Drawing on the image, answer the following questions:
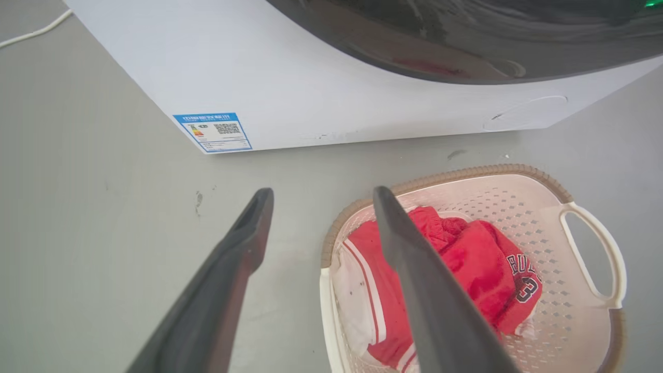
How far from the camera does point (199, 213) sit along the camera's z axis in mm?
419

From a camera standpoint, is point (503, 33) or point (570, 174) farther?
point (570, 174)

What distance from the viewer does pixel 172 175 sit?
1.431 feet

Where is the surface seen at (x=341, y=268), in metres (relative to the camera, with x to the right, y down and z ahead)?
(0.017, 0.129, 0.365)

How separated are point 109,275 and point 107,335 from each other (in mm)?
87

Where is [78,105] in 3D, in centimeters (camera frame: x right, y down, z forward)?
(-48.4, -14.0, 47.1)

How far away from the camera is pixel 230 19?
0.190 meters

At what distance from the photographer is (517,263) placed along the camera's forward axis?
343mm

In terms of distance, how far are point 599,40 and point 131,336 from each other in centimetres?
63.0

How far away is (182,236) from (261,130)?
0.713 feet

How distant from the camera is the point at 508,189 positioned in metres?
0.330

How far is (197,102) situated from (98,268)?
32.8 cm

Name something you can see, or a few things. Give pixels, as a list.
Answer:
- basket [466, 173]

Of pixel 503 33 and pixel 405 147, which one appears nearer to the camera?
pixel 503 33

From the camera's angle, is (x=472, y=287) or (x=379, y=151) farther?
(x=379, y=151)

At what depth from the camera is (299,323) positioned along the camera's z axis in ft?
1.226

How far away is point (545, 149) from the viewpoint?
1.617 feet

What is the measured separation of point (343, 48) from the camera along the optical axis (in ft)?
0.613
